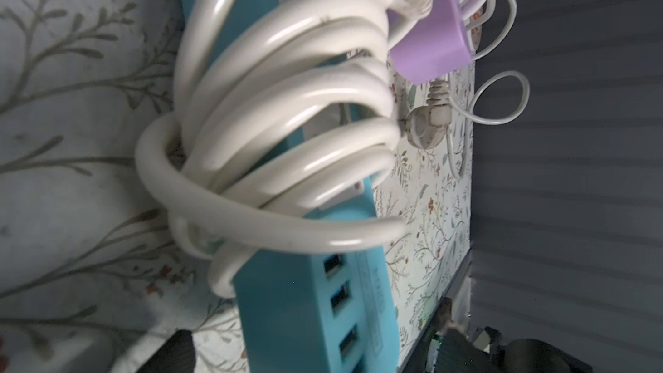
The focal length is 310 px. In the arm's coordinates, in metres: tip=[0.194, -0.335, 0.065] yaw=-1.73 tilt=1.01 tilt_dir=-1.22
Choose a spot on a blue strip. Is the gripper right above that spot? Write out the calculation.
Blue strip: at (303, 348)
Where the gripper would land: (315, 344)
Error right in the image: about -0.013 m
Error up in the image: about 0.007 m
Image right, in the arm's axes = (cos(yaw), sin(yaw)) = (cos(-1.73), sin(-1.73)) = (-0.159, -0.987)
Image up, in the arm's axes = (-sin(yaw), cos(yaw)) = (0.987, -0.159)
Move = error right * image right + error up * image up = -0.013 * (-0.159, -0.987) + 0.007 * (0.987, -0.159) = (0.009, 0.012) m
Target = tip + move = (0.194, -0.335) + (0.009, 0.012) = (0.203, -0.323) m
Distance to move = sqrt(0.009^2 + 0.012^2) = 0.015 m
Lined up (within 0.02 m)? 0.015 < 0.02, so yes
